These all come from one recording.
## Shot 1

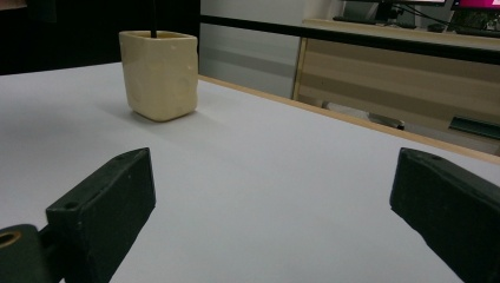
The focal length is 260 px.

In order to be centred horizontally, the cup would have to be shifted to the right.
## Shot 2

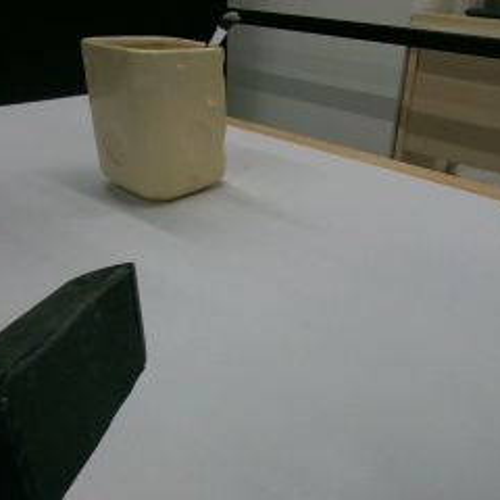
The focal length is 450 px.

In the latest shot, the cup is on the left.
